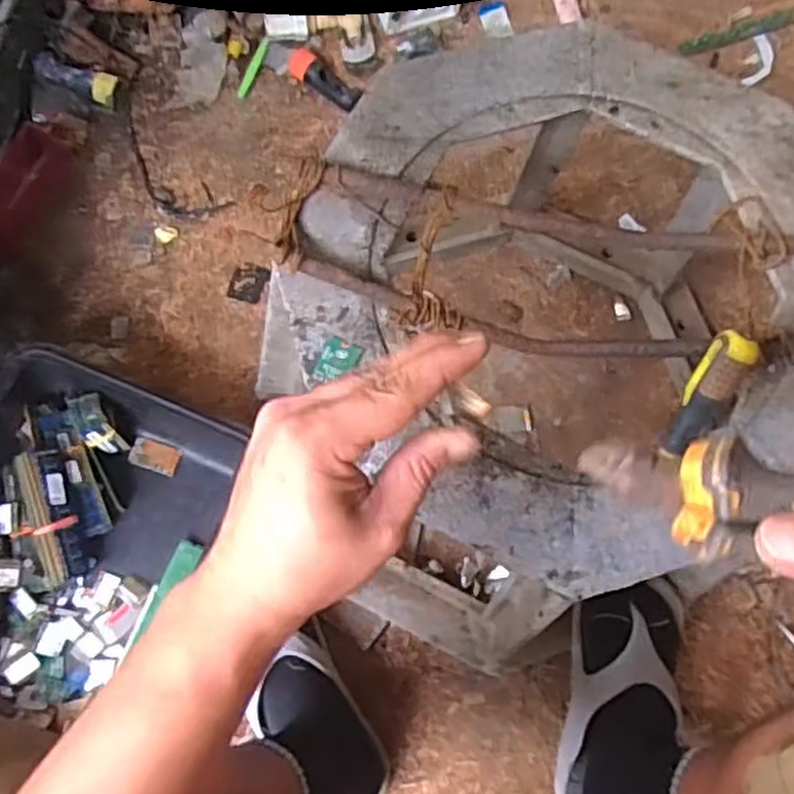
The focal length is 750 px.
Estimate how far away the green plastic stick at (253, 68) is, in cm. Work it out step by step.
Opposite edges: (268, 38), (238, 98)
Physical size ~ 8.5 cm
Size in the image = sqrt((268 - 238)**2 + (98 - 38)**2) = 67 px
Depth = focal length * physical size / size in the image = 750 * 8.5 / 67 = 95.1 cm
